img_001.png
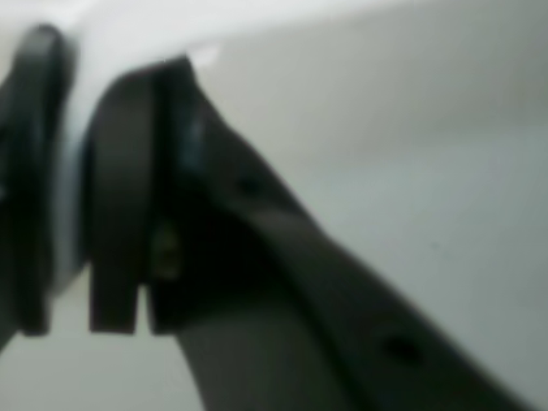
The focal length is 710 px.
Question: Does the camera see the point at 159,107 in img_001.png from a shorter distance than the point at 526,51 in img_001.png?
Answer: Yes.

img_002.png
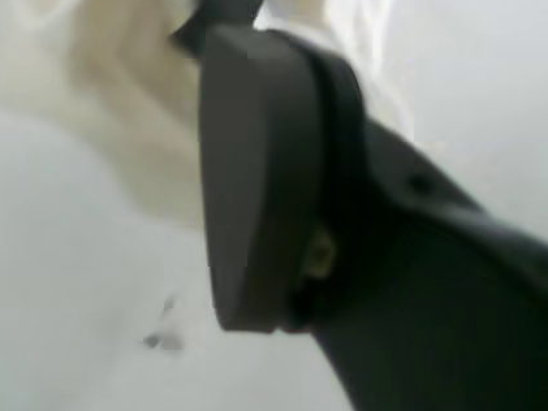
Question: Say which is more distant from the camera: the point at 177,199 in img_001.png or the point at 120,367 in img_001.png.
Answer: The point at 120,367 in img_001.png.

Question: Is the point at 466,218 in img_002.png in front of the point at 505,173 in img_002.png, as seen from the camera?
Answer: Yes.

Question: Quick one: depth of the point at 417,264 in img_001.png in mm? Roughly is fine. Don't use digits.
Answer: Two hundred millimetres.

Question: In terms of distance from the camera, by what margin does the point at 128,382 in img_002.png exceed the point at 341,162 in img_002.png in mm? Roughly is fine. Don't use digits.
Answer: One hundred fifty millimetres.

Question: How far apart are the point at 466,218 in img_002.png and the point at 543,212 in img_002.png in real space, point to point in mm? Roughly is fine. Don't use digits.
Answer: Two hundred sixty-four millimetres.

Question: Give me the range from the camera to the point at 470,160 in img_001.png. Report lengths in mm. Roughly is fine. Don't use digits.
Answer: One hundred ninety-one millimetres.

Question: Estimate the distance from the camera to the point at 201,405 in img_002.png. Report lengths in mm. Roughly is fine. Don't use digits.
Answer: Two hundred fifty-one millimetres.

